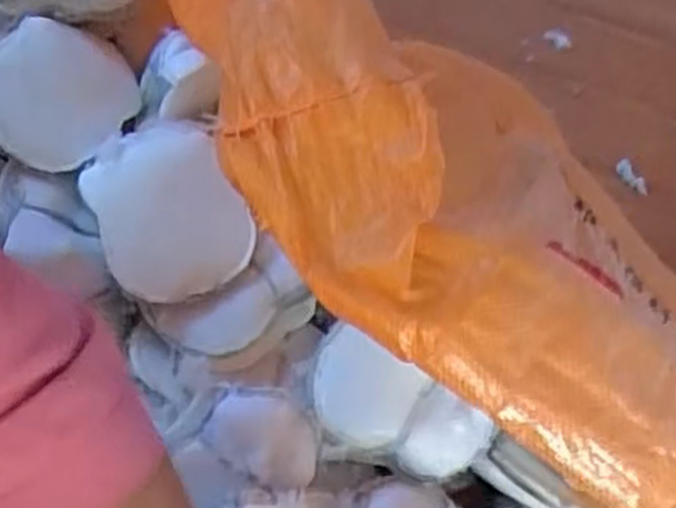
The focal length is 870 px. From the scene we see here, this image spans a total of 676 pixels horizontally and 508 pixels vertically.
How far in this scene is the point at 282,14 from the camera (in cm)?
51.1

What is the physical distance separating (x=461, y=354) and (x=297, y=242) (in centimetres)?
9.8

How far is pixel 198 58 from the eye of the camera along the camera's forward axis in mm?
815

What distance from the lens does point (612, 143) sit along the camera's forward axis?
147.3cm

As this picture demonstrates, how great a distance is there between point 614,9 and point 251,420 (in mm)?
1119

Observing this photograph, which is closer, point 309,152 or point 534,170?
point 309,152

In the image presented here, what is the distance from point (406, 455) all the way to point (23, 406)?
0.555 meters

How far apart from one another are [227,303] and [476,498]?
1.066 ft

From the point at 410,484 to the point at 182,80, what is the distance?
446 millimetres

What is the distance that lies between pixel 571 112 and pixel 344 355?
31.08 inches

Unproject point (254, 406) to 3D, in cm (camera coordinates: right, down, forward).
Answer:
(-7.8, 14.0, 78.8)

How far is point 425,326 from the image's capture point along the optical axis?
433 millimetres

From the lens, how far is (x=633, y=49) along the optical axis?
1.538m

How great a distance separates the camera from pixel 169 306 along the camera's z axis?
808 millimetres

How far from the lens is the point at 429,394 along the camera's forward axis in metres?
0.857

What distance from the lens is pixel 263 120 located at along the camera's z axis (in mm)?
483

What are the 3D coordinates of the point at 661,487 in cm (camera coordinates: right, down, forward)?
(15.0, 11.2, 44.0)

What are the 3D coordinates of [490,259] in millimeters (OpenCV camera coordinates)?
(72, 4, 450)

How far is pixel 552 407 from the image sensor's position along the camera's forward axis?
43.3 centimetres
